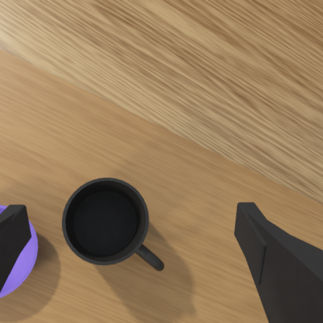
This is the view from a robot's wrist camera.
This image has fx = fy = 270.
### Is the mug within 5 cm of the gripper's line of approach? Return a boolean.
False

